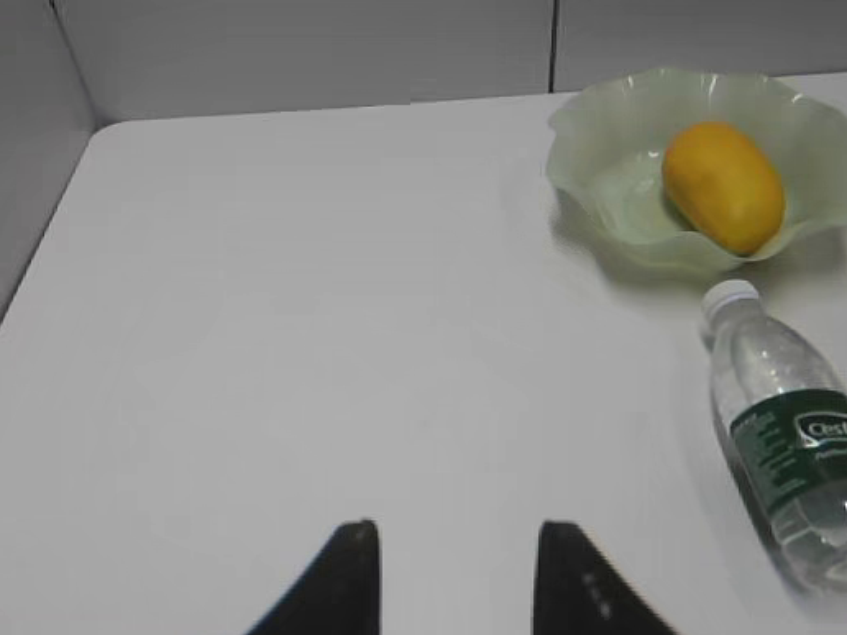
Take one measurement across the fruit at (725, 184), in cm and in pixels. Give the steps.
Actual size ≈ 6.2 cm
Opposite edges: (688, 218), (762, 152)
Apparent size = √((762 - 688)² + (218 - 152)²) = 99 px
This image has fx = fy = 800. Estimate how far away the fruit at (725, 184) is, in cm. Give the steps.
Depth = focal length × actual size / apparent size = 800 × 6.2 / 99 = 50.1 cm
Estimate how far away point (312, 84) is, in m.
0.692
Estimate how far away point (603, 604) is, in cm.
9.2
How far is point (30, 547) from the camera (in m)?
0.410
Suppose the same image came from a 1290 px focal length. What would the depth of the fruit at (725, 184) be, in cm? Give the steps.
Depth = focal length × actual size / apparent size = 1290 × 6.2 / 99 = 80.8 cm
